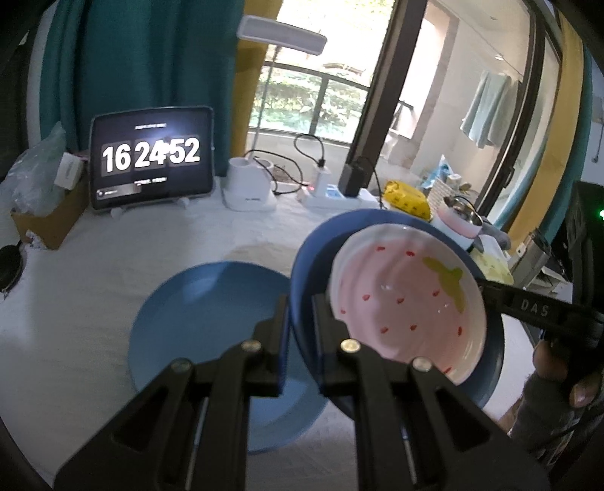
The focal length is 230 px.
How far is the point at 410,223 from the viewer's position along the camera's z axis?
18.0 cm

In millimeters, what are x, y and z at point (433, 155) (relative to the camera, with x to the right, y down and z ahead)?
(1463, -968, 2112)

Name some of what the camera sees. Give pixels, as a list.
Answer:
- towel (487, 109)

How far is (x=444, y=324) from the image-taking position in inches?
5.61

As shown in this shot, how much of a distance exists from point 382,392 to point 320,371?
1.01 inches

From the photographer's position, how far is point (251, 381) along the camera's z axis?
66mm

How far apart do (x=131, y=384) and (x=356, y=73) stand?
2.36 metres

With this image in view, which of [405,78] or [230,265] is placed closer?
[230,265]

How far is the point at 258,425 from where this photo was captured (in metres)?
0.15

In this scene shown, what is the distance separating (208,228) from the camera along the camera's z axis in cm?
35.5

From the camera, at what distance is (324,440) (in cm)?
15.9

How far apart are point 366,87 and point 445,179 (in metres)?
1.77

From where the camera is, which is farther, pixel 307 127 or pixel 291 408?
pixel 307 127

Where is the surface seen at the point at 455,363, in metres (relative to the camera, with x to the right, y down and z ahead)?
(0.099, 0.077, 0.109)

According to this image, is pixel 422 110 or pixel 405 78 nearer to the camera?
pixel 405 78

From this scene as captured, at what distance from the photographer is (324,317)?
3.83 inches

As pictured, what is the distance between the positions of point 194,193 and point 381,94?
1.794 feet

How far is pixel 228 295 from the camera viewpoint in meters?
0.25
